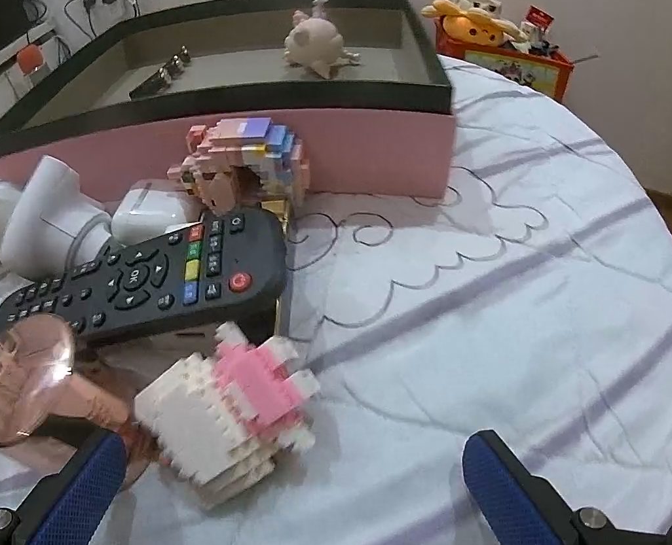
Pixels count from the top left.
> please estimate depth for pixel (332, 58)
10.7 inches
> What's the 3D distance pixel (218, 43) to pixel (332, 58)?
5.7 inches
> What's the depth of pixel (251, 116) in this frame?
6.6 inches
